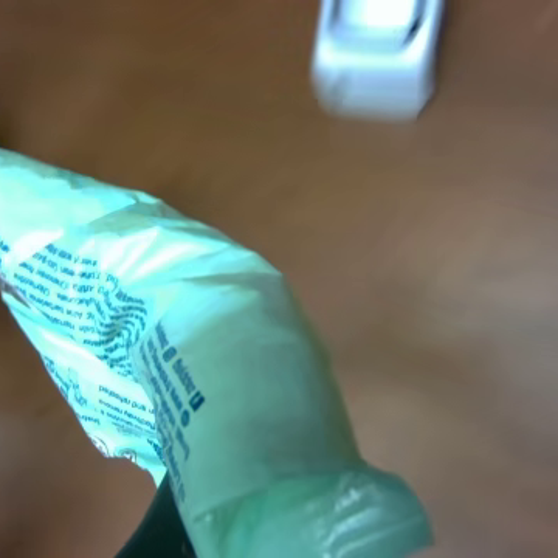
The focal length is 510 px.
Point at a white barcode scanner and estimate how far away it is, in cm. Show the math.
Pixel: (377, 33)
Opposite edges: (313, 59), (434, 59)
Span in the image = 434 − 313 = 121 px
Real span ≈ 9.3 cm
Depth = focal length × real span ÷ span in the image = 510 × 9.3 ÷ 121 = 39.2 cm
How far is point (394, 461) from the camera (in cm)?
38.2
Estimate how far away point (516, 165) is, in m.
0.387
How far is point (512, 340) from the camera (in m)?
0.366
